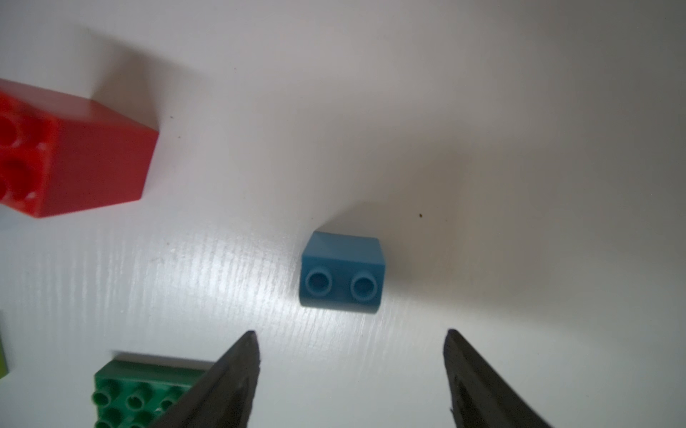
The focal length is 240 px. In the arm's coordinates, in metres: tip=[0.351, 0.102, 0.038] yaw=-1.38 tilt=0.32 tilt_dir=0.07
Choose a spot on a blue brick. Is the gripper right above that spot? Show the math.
Blue brick: pixel (344, 263)
Where the gripper would land: (352, 309)
Gap right in the picture ≈ -0.006 m
Gap up in the picture ≈ 0.034 m
Picture right, in the arm's axes = (cos(yaw), sin(yaw)) = (cos(-1.38), sin(-1.38)) = (0.190, -0.982)
Picture up, in the arm's axes = (-sin(yaw), cos(yaw)) = (0.982, 0.190)
Move = gap right × picture right + gap up × picture up = -0.006 × (0.190, -0.982) + 0.034 × (0.982, 0.190) = (0.032, 0.012) m
Target = tip + move = (0.351, 0.102) + (0.032, 0.012) = (0.383, 0.114) m
Distance to move = √(0.032² + 0.012²) = 0.034 m
Lined up (within 0.02 m)? 0.034 ≥ 0.02, so no
